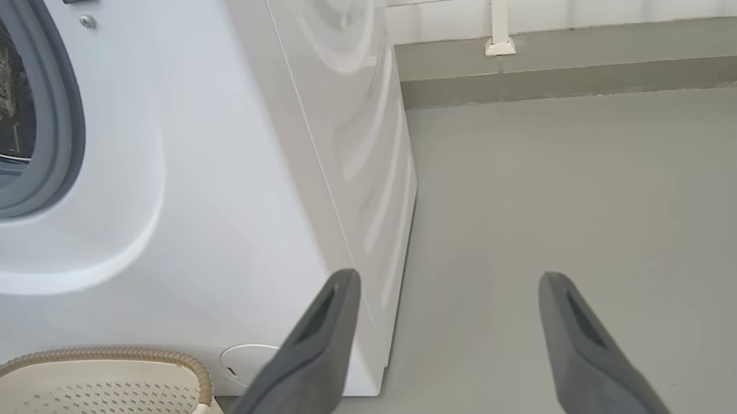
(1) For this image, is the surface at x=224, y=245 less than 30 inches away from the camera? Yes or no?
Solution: yes
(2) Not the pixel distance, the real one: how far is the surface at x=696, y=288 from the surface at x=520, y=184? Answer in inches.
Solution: 12.4 inches
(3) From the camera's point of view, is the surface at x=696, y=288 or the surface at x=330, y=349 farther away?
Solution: the surface at x=696, y=288
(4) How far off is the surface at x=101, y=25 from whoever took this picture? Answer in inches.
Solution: 11.4 inches
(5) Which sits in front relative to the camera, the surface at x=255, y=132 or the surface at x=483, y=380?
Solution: the surface at x=255, y=132
